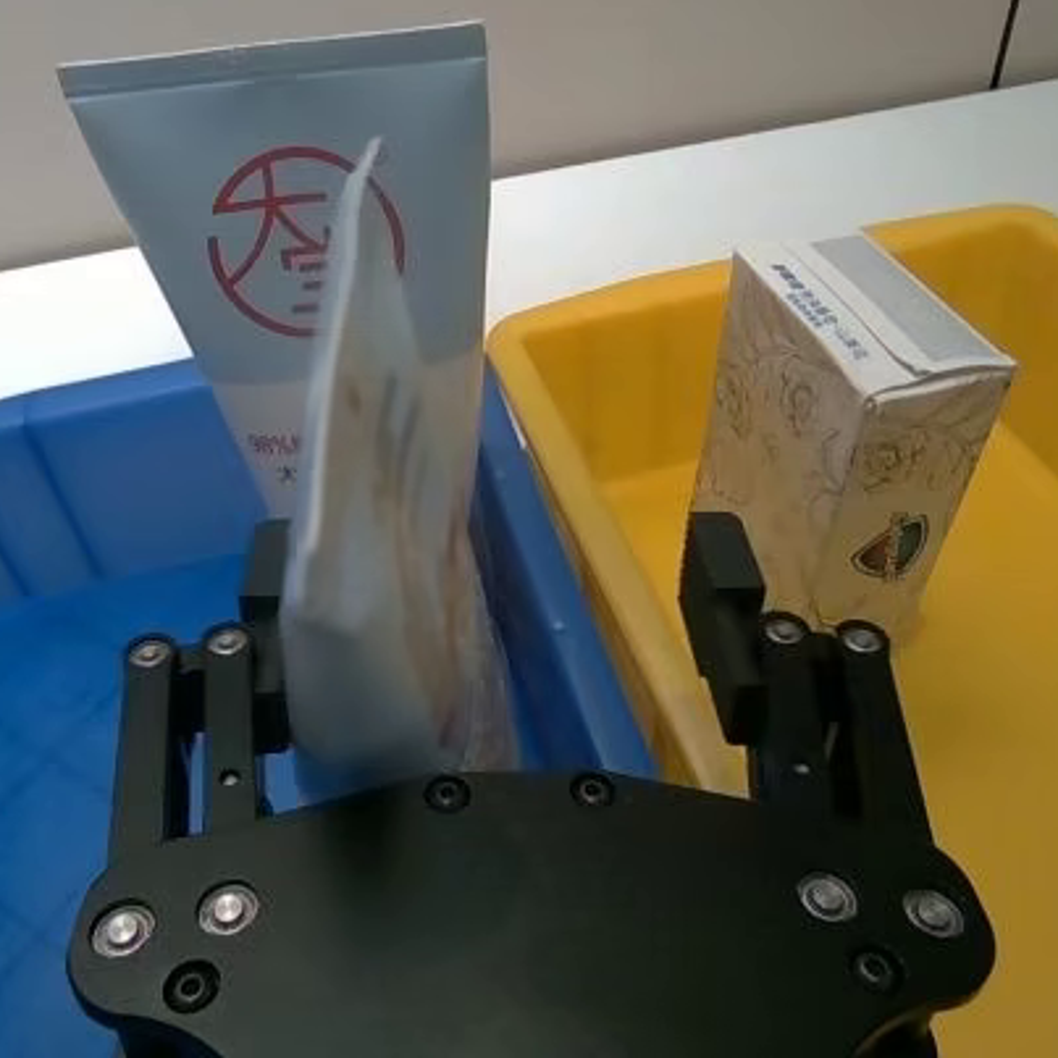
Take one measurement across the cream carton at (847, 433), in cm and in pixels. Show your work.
Real span ≈ 6.2 cm
Endpoints: (718, 380), (966, 482)
Apparent span = √((966 − 718)² + (482 − 380)²) = 268 px
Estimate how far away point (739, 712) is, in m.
0.149
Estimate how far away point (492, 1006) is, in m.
0.099
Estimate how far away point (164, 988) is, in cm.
10.2
